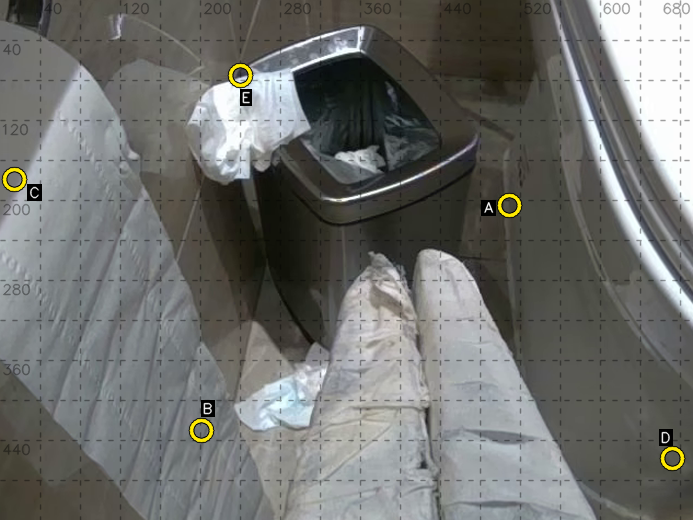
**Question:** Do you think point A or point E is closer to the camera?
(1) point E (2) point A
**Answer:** 1

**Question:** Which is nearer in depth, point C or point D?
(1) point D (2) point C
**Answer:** 2

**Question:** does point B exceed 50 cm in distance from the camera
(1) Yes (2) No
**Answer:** 2

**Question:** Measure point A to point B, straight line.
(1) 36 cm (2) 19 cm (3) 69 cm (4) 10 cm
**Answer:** 3

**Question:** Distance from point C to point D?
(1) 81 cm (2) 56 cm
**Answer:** 2

